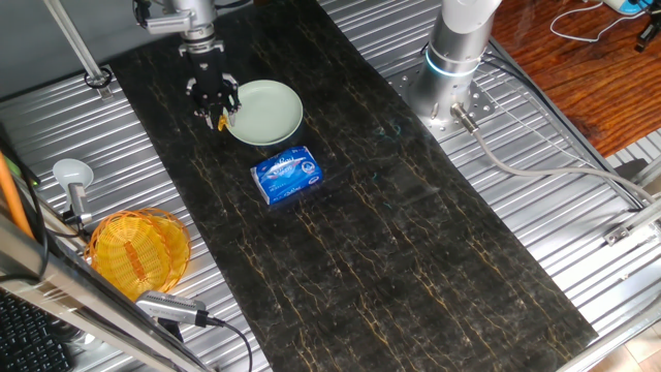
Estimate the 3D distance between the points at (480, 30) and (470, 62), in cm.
9.4
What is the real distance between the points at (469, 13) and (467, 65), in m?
0.153
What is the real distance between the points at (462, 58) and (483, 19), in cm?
11.7
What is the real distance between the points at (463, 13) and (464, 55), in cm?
11.3
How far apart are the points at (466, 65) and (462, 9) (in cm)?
15.8
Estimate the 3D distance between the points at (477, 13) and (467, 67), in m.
0.165
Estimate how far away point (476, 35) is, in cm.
97.4
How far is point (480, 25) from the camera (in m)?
0.946
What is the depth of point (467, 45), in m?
0.998
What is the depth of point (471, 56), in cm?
102.9
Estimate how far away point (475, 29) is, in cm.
95.5
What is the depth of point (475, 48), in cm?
100.9
